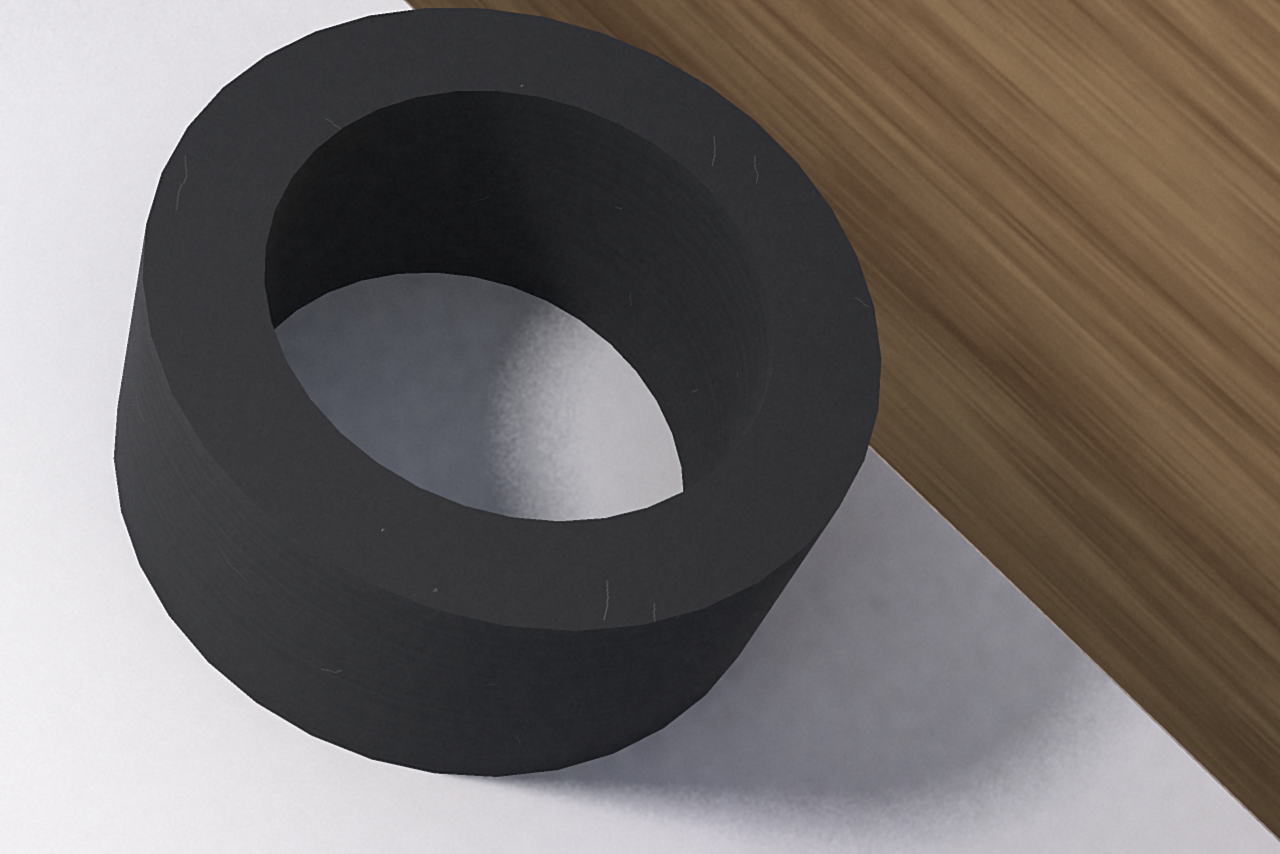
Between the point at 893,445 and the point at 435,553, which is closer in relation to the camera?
the point at 435,553

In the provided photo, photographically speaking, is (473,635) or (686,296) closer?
(473,635)

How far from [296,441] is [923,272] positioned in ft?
1.860

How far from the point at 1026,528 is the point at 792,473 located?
573mm

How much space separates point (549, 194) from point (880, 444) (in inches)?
22.12

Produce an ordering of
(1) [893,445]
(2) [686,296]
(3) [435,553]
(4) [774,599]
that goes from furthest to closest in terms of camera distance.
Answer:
(1) [893,445]
(2) [686,296]
(4) [774,599]
(3) [435,553]

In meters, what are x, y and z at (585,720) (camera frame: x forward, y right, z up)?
(0.335, -0.008, -0.043)

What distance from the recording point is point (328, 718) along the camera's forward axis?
0.335m

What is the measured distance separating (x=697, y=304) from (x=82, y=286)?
0.326ft

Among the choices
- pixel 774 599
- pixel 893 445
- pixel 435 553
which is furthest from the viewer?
pixel 893 445

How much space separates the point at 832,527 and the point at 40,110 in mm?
151

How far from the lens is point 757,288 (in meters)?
0.351

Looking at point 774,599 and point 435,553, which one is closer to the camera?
point 435,553

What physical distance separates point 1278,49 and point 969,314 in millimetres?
184

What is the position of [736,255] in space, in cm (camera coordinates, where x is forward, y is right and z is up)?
(35.5, 1.5, 2.6)

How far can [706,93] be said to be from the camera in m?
0.366

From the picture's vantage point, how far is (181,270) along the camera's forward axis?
32.1 centimetres

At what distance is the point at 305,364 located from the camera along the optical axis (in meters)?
0.376

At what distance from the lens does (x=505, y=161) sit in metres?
0.369

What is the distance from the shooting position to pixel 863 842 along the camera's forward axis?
1.170 feet

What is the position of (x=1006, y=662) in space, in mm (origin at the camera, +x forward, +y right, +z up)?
(382, 61, -39)

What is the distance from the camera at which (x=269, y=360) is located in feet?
1.039

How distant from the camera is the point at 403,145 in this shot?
0.359 metres
